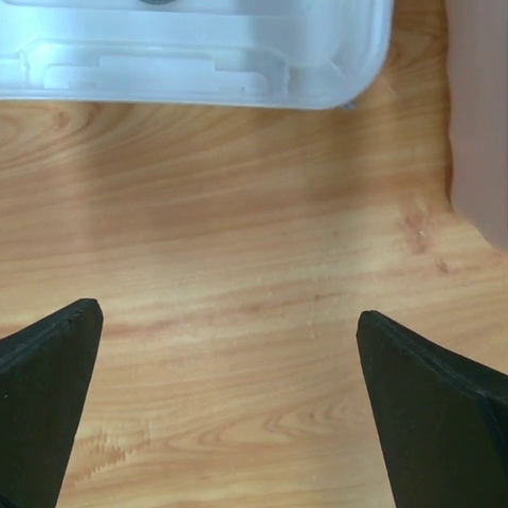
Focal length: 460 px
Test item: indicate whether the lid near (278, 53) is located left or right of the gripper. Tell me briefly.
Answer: In the photo, the lid near (278, 53) is found to the right of the gripper.
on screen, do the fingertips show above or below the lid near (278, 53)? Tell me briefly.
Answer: The fingertips appear below the lid near (278, 53) in the 2D image.
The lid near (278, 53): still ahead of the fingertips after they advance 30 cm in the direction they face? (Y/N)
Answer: N
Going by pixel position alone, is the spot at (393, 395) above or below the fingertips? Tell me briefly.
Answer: The spot at (393, 395) appears below the fingertips in the photo.
